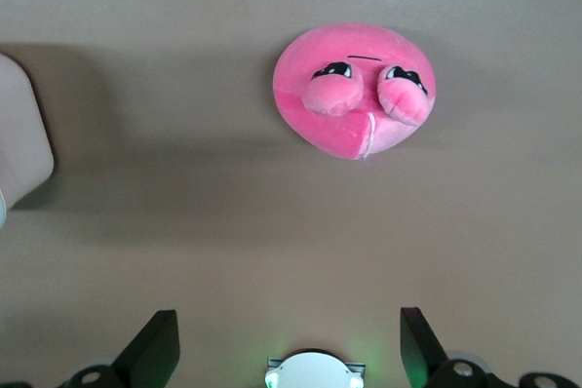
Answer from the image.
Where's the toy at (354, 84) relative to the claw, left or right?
Right

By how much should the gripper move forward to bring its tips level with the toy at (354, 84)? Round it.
17 cm

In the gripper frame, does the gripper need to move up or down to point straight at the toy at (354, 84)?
Up

